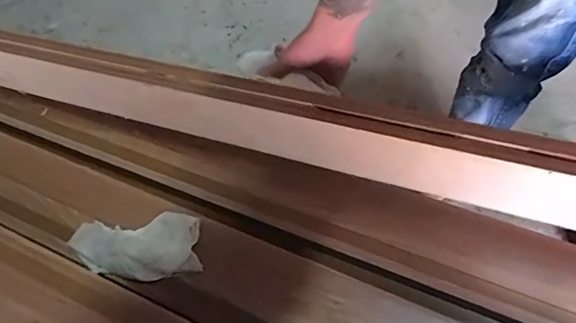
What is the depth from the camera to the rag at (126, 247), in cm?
54.7
